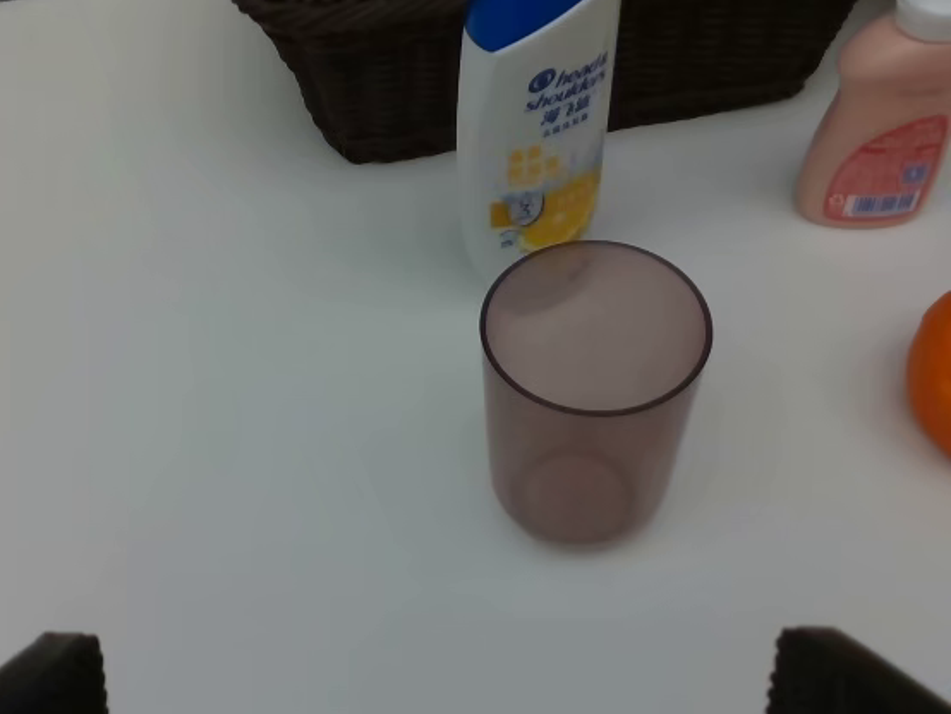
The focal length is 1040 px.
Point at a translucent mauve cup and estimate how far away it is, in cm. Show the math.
Position in the image: (596, 388)
Endpoints: (595, 241), (595, 546)
Size in pixels = 546 - 241 = 305 px
Actual size ≈ 11.0 cm
Depth = focal length * actual size / size in pixels = 1040 * 11.0 / 305 = 37.5 cm
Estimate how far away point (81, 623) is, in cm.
38.1
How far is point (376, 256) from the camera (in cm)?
48.1
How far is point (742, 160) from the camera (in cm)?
50.6
